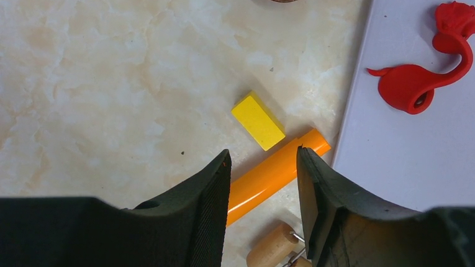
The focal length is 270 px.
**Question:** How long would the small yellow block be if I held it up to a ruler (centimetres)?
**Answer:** ~5.0 centimetres

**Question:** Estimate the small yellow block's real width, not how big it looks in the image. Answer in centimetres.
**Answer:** ~2.7 centimetres

